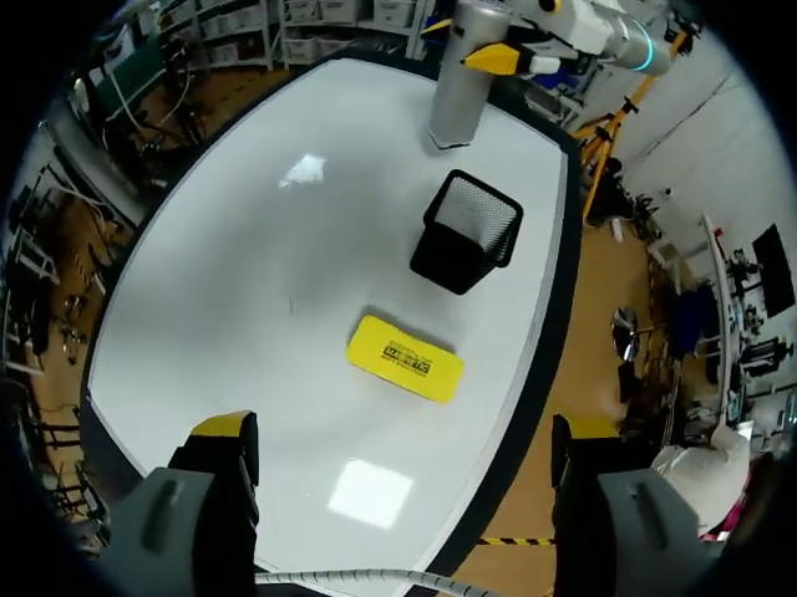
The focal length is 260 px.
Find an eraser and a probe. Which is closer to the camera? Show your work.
Eraser: at (405, 356), depth ≈ 24.2 cm
Probe: at (460, 87), depth ≈ 18.5 cm
Depths: 18.5 < 24.2
Closer: probe
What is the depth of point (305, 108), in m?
0.34
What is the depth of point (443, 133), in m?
0.25
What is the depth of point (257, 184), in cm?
29.4
